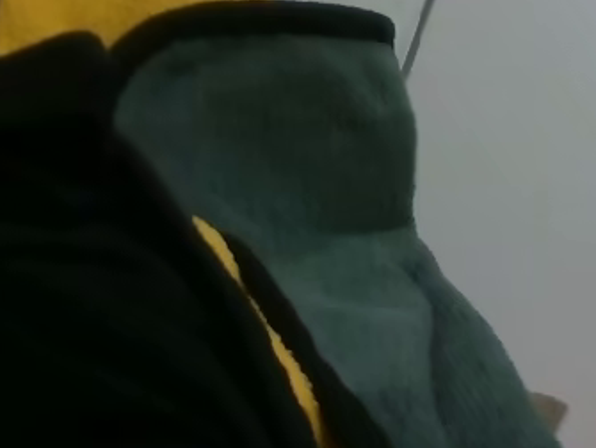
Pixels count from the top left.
- What's the depth of the spot at pixel 504,56 in this frame? (Unit: millimeters)
- Estimated at 551 millimetres.
- Depth reading at the spot at pixel 545,93? (Unit: millimeters)
- 556 millimetres or so.
- How far does the camera sit from the spot at pixel 467,185? (Unit: millimeters)
- It's about 554 millimetres away.
- What's the camera depth reading for the spot at pixel 559,125? (Unit: millimeters)
- Roughly 559 millimetres.
- Straight-line distance, the spot at pixel 545,93 to the spot at pixel 504,56? (Unit: millimeters)
- Close to 29 millimetres.
